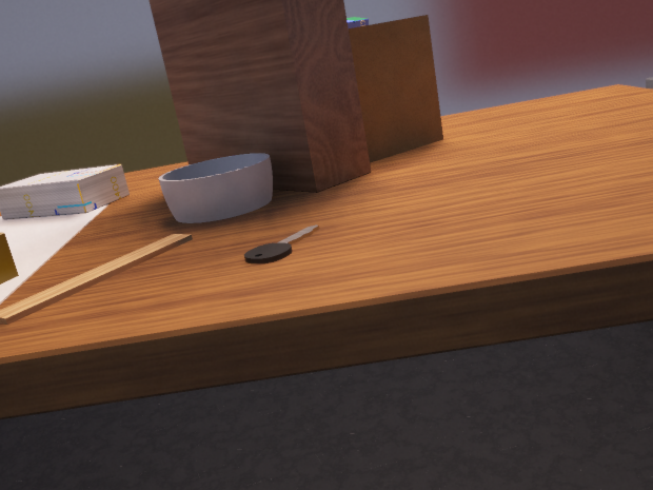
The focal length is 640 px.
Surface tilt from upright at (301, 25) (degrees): 0 deg
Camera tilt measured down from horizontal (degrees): 17 deg
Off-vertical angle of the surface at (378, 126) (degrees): 0 deg
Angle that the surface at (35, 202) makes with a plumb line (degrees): 0 deg
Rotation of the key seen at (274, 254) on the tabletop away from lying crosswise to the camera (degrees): 53 deg
